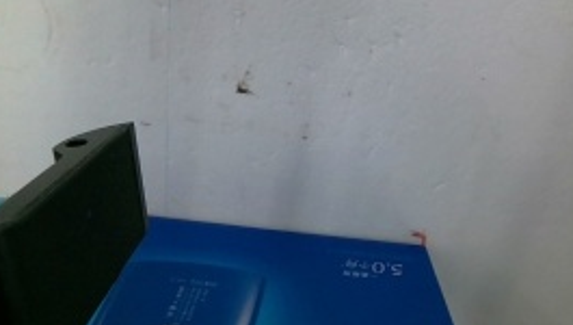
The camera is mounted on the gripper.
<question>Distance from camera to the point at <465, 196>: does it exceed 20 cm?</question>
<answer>yes</answer>
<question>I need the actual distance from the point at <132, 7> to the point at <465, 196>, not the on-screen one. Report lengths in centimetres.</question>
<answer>20.8 cm</answer>
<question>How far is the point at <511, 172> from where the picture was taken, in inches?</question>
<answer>10.2 in</answer>
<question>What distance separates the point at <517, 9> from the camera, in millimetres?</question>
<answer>227 mm</answer>
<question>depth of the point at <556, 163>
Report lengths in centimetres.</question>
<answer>25.6 cm</answer>
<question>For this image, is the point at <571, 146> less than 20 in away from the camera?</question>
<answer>yes</answer>
